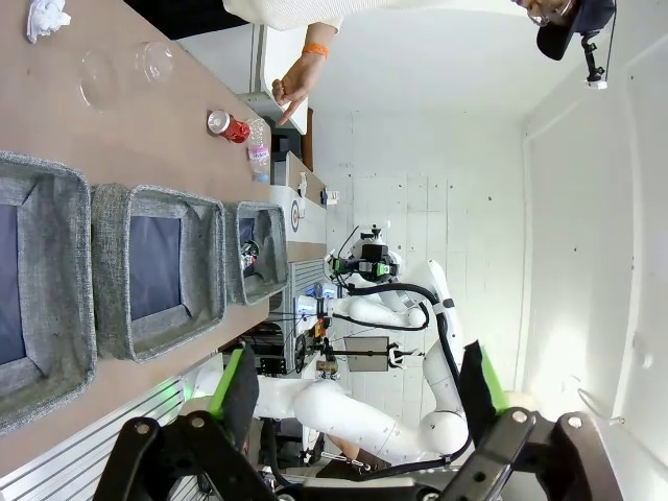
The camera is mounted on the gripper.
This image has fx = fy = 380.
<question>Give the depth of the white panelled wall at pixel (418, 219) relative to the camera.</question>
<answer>3584 mm</answer>
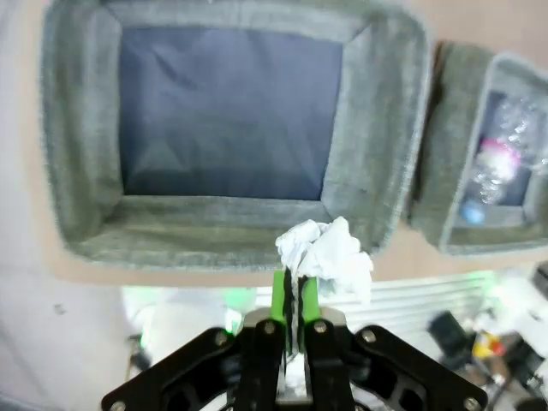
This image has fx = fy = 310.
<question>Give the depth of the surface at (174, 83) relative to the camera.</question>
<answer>249 mm</answer>
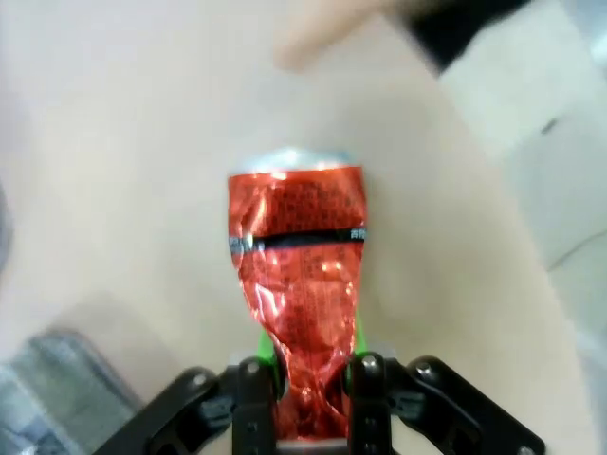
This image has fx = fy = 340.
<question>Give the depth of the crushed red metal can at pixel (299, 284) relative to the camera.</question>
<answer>117 mm</answer>
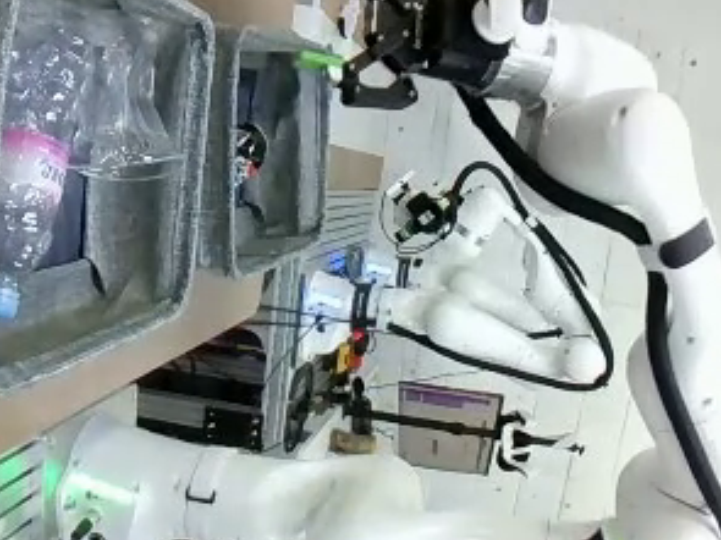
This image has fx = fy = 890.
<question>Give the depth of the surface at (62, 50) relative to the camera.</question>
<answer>484 mm</answer>
